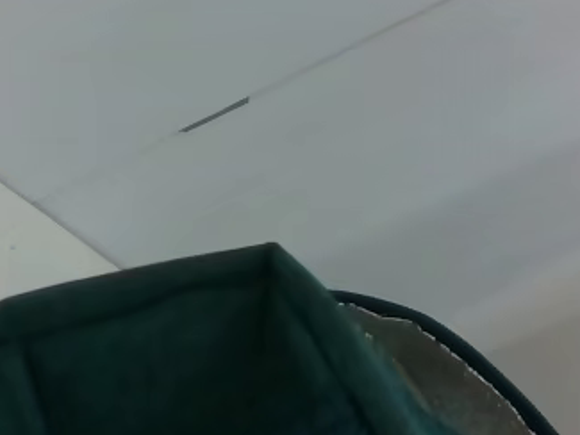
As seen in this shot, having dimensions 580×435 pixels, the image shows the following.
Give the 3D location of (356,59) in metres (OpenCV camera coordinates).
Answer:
(0.036, -0.088, 0.617)

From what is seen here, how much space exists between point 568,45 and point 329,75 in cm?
17.3

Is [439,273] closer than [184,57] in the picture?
No

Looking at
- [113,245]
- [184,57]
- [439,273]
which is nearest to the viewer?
[184,57]

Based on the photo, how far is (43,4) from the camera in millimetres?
466

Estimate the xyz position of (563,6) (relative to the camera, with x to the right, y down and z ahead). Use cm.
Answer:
(15.5, -12.1, 65.3)

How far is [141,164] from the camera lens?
0.637m

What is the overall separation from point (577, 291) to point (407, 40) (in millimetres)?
823

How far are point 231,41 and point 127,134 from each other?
0.285ft

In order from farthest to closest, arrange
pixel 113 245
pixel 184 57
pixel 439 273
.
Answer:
pixel 439 273 > pixel 113 245 > pixel 184 57

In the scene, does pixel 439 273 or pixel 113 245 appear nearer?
pixel 113 245

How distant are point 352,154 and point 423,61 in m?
0.106

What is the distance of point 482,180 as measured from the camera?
0.880 m

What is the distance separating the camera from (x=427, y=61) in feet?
2.140

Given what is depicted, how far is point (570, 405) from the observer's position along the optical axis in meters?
1.486

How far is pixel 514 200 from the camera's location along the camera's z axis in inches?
37.61

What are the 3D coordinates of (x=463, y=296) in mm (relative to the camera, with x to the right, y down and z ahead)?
(184, 86, 1188)

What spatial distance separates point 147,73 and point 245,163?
0.497 ft

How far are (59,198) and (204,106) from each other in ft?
0.357

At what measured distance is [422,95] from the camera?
69.1 cm

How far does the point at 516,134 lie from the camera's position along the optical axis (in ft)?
2.675

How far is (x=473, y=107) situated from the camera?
0.738 metres
